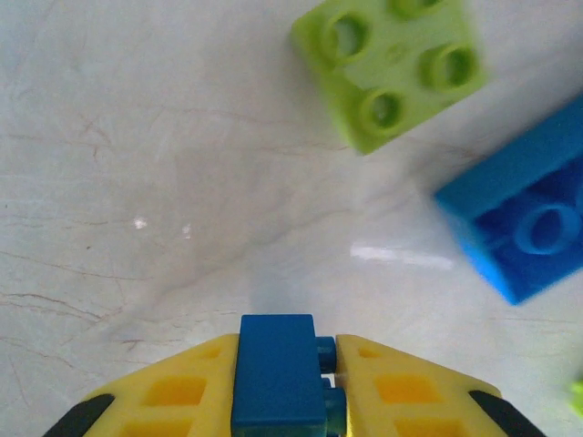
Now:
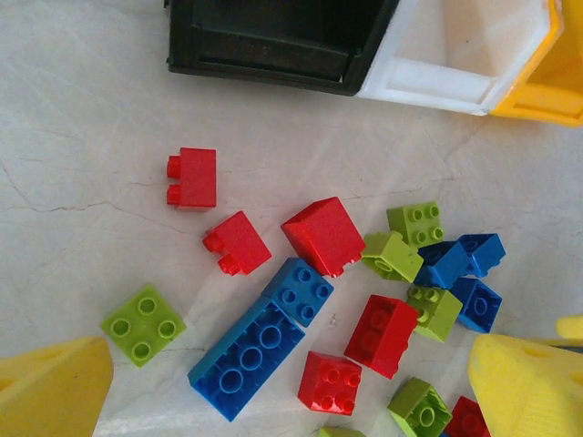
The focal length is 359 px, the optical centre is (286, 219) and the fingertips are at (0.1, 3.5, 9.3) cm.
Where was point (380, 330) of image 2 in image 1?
out of view
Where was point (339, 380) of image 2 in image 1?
out of view
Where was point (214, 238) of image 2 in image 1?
out of view
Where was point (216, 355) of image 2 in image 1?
[523, 172]
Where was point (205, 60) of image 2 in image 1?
out of view
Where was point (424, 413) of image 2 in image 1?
out of view
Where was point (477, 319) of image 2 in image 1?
out of view
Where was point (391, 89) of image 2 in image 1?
out of view
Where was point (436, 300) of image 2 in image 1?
out of view
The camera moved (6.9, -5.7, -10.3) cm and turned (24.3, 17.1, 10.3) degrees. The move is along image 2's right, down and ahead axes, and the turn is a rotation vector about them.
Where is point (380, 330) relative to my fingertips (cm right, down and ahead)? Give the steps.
Same point in image 1: out of view, so can't triangulate
Depth by eye ≈ 23.5 cm
Right of the camera = (x - centre x) * depth / focal length = (380 - 286) * 23.5 / 359 = 6.2 cm
Down from the camera = (y - centre y) * depth / focal length = (330 - 219) * 23.5 / 359 = 7.3 cm
Offset = (right, down, depth) - fingertips = (6.2, 7.3, 23.5) - (0.1, 3.5, 9.3) = (6.1, 3.8, 14.2) cm
Would the fingertips close on that exact spot? no
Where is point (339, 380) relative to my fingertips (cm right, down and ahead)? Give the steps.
Same point in image 1: out of view, so can't triangulate
Depth by eye ≈ 22.4 cm
Right of the camera = (x - centre x) * depth / focal length = (339 - 286) * 22.4 / 359 = 3.3 cm
Down from the camera = (y - centre y) * depth / focal length = (380 - 219) * 22.4 / 359 = 10.0 cm
Offset = (right, down, depth) - fingertips = (3.3, 10.0, 22.4) - (0.1, 3.5, 9.3) = (3.2, 6.5, 13.1) cm
Would the fingertips close on that exact spot? no
